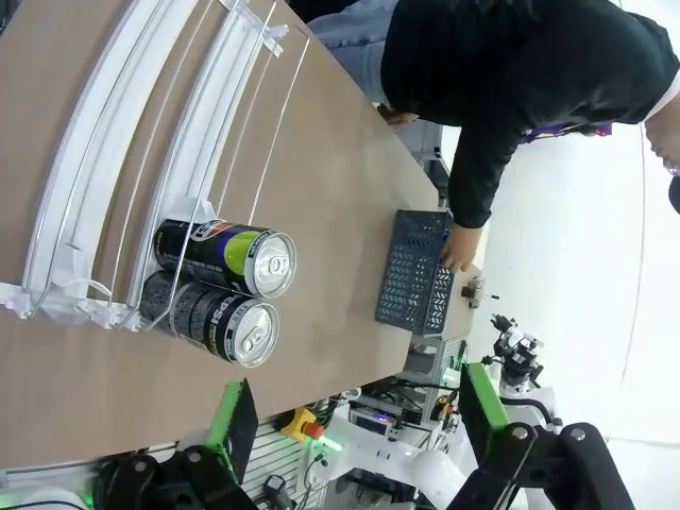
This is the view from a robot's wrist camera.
Please verify whether the lens is less than 6.7 inches from the black cans located at (218, 325). (Y/N)
N
Looking at this photo, what's the depth of the spot at (675, 361)? Use inches. Just the number.
121.0
Which has more distance from the camera: the spot at (390, 47) or the spot at (179, 245)?
spot at (390, 47)
What depth would a depth sensor at the camera report for the spot at (319, 132)? Use inches. Just the number.
22.9
